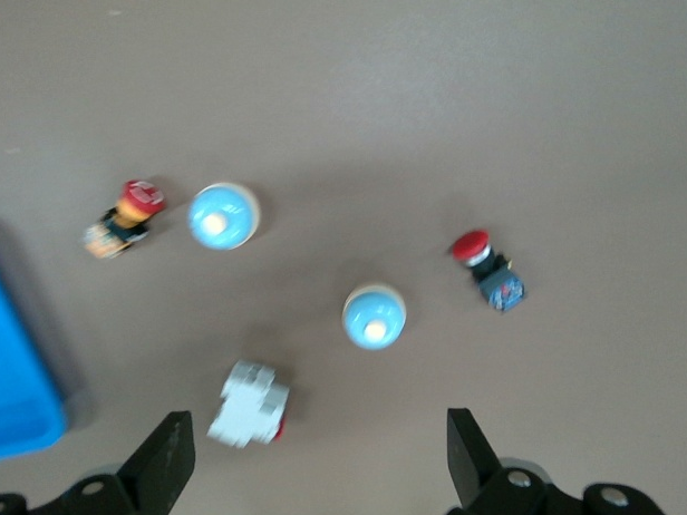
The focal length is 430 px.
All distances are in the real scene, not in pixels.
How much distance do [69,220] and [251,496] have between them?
0.384 metres

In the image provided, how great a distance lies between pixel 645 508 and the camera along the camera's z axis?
9.0 centimetres

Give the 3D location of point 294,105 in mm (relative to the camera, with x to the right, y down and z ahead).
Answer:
(-44, -140, 397)

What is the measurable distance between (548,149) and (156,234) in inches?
15.36

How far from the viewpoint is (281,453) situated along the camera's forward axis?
0.510 meters

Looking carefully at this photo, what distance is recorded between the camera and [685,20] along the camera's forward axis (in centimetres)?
36.3

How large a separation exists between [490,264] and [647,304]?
7.23 inches

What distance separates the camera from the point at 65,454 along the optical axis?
521mm

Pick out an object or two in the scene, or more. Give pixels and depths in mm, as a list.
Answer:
- bells (221, 216): 391 mm
- tray (16, 369): 487 mm

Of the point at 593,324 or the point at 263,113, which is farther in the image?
the point at 593,324

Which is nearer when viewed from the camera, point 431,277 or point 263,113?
point 263,113

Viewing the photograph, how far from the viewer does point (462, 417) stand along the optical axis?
13.7 cm

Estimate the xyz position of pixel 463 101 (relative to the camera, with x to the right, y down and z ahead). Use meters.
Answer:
(0.109, -0.141, 0.390)

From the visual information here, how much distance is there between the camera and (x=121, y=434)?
1.673 feet

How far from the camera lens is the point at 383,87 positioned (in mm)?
389

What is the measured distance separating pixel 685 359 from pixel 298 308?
41.7 centimetres

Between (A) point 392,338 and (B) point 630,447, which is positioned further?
(B) point 630,447

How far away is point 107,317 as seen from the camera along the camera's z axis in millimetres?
467
